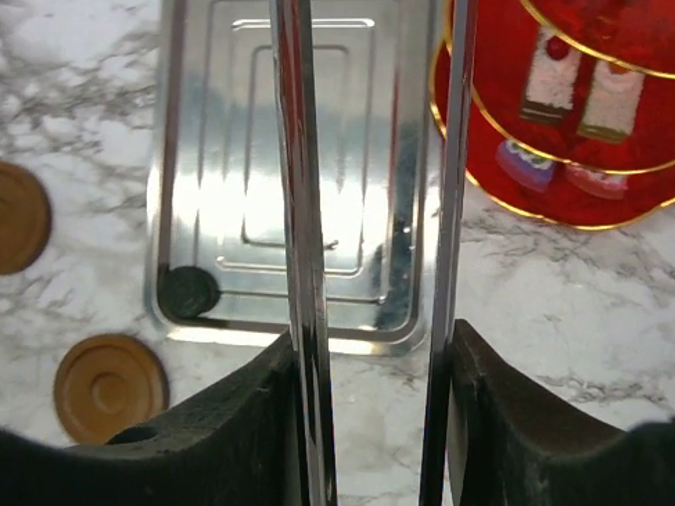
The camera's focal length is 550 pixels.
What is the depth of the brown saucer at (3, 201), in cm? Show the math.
True span ~ 10.3 cm
Edge pixels: (4, 162), (4, 273)
Span in the image = 273 - 162 = 111 px
Depth = focal length * true span / span in the image = 550 * 10.3 / 111 = 51.0 cm
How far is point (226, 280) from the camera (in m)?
0.48
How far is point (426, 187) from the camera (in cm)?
46.2
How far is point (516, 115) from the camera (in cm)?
32.1
